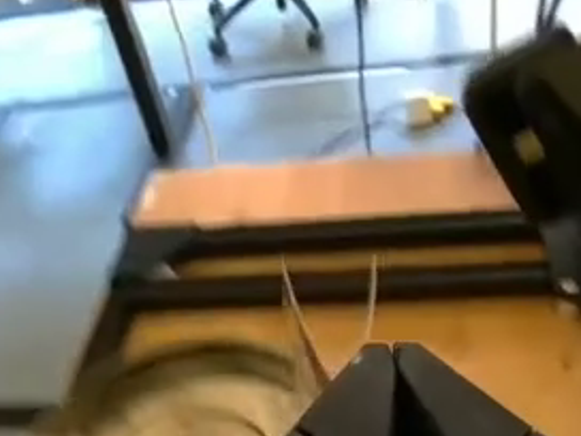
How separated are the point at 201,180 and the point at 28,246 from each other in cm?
156.7

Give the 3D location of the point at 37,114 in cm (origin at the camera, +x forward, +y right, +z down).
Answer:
(265.6, -94.7, -38.7)

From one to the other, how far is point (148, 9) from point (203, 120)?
1009mm

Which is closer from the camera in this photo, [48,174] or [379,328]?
[379,328]

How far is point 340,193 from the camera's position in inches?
22.77

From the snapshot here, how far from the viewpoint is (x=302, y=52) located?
2668 millimetres

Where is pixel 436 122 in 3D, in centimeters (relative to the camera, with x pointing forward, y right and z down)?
(216.9, 46.1, -29.7)

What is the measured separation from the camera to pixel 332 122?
7.427ft

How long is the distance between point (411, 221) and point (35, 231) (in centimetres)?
178.8

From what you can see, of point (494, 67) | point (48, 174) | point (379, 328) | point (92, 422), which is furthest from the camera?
point (48, 174)

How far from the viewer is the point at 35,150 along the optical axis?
2464mm

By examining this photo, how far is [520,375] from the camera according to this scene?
41.9 cm

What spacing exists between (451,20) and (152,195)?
2289mm

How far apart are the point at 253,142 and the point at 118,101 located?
68.2cm

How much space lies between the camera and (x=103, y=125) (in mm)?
2516

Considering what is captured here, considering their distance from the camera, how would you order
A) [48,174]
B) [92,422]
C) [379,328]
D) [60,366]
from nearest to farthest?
1. [92,422]
2. [379,328]
3. [60,366]
4. [48,174]

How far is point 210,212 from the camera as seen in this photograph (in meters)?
0.589

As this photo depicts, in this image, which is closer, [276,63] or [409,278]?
[409,278]

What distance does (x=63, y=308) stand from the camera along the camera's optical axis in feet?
5.930

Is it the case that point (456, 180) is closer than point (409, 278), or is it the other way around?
point (409, 278)

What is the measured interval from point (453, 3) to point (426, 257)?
2497 mm

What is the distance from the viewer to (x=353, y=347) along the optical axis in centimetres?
46.2

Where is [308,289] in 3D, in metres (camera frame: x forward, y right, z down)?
(0.496, 0.013, 0.052)
